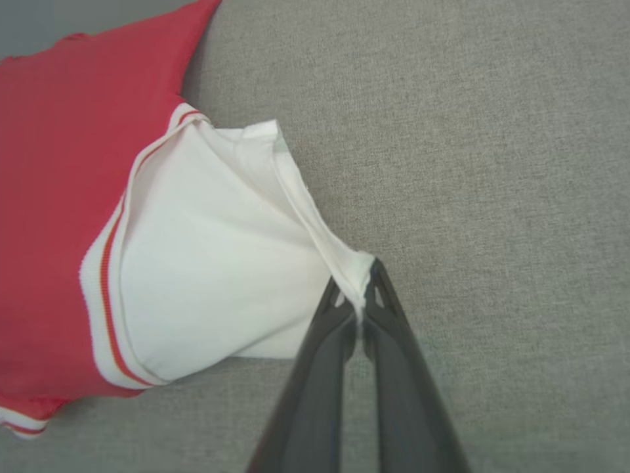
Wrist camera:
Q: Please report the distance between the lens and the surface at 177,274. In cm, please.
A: Approx. 13.3 cm
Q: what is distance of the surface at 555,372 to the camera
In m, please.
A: Approx. 0.129 m
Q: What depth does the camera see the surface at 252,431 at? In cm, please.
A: Approx. 15.1 cm
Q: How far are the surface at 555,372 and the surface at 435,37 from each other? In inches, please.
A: Approx. 7.7 in
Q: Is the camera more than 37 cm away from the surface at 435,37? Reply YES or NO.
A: NO
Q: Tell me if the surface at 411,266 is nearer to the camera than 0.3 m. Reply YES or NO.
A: YES
